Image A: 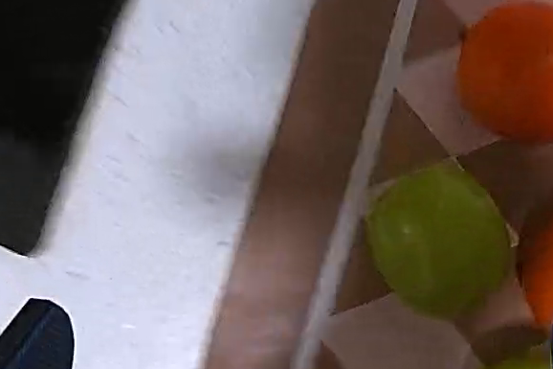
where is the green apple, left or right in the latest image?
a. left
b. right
b
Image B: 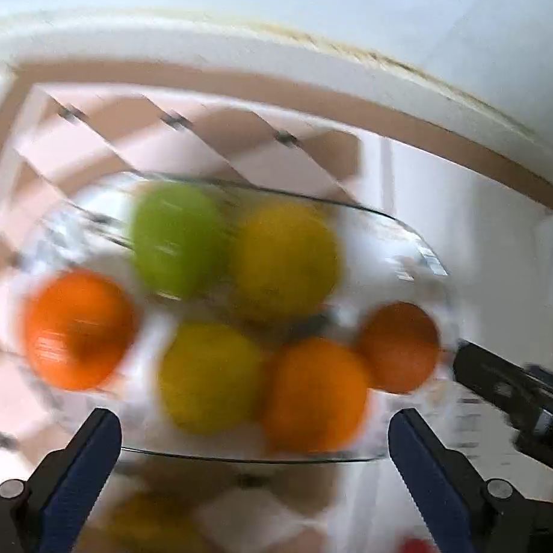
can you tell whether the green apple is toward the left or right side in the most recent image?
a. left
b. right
a
